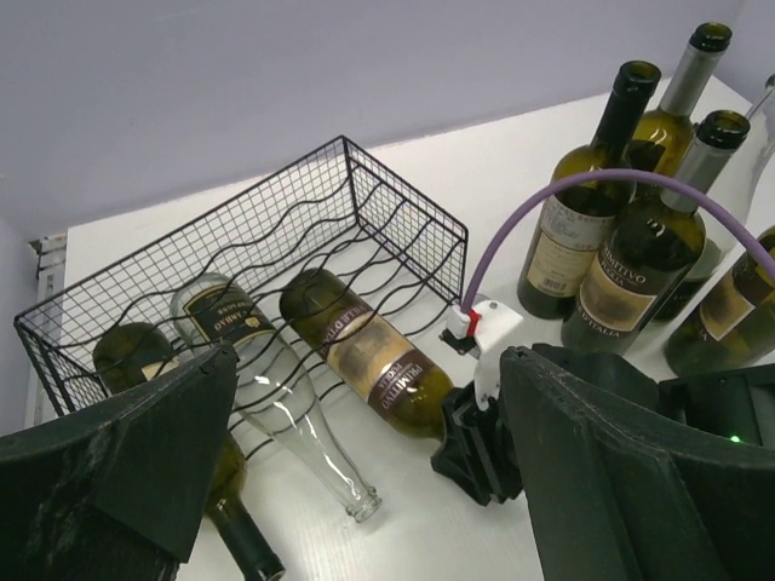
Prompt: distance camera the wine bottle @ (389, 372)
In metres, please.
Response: 0.438

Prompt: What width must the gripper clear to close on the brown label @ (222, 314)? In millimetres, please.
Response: 62

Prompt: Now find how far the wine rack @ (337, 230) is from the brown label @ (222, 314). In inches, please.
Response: 9.0

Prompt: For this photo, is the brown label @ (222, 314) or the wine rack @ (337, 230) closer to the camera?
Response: brown label

